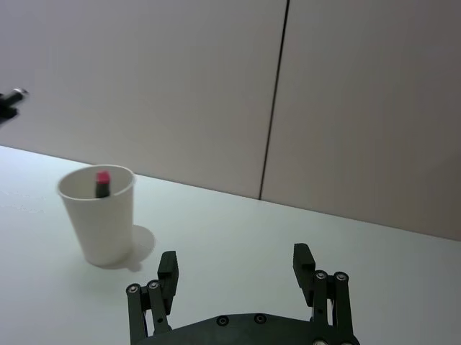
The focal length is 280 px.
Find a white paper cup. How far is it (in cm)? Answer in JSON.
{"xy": [101, 221], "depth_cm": 33.0}
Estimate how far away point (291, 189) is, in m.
0.513
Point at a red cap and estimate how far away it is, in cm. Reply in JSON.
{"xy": [103, 177], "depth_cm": 29.8}
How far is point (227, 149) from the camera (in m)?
0.512
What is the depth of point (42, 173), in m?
0.556
